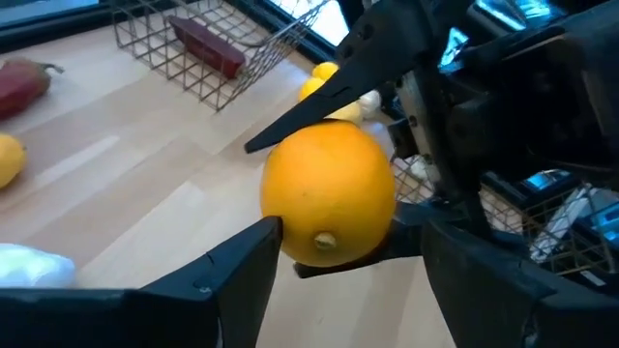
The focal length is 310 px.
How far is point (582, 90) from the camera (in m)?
0.101
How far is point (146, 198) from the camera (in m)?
0.305
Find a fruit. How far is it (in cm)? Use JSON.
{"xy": [329, 193], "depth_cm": 10.6}
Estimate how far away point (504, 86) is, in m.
0.126
